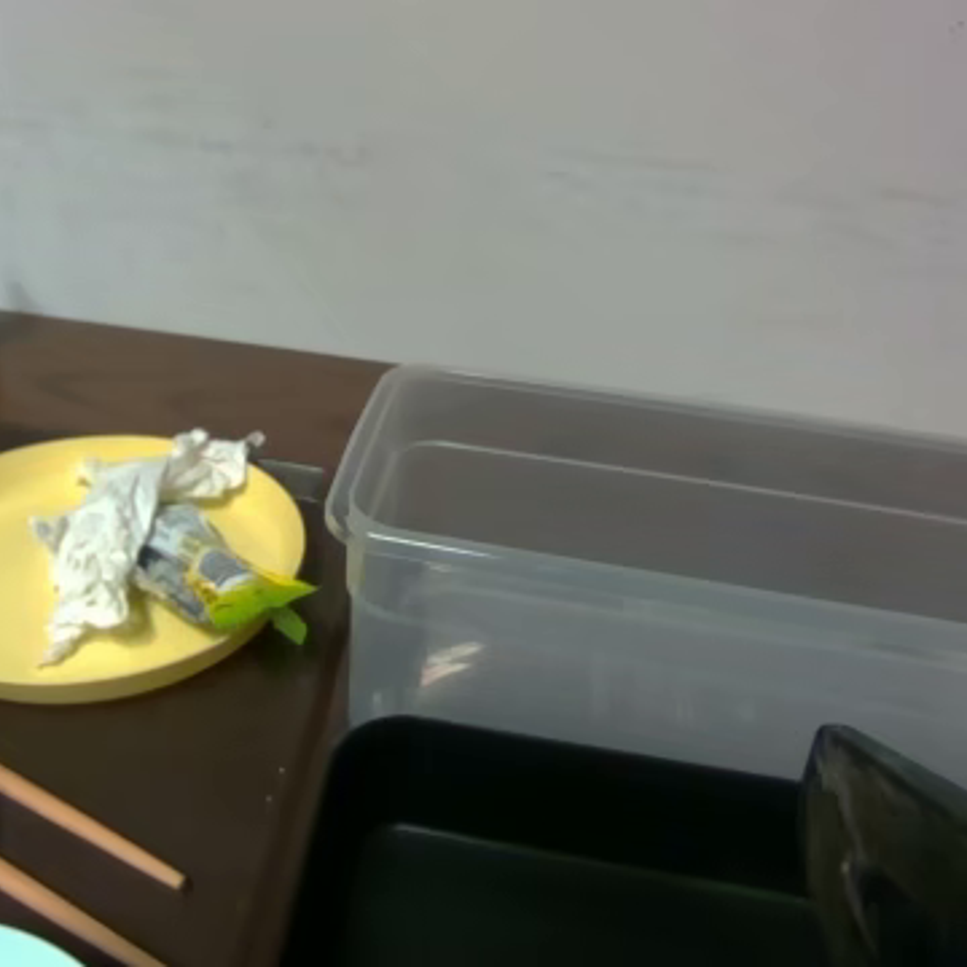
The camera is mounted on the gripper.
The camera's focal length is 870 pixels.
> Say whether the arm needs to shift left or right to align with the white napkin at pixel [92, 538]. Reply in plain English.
Left.
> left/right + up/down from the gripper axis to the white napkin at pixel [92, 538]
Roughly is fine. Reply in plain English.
Shift 0.11 m to the left and 0.10 m down.
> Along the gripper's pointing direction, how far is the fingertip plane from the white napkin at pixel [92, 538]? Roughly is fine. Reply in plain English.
Close to 0.25 m.
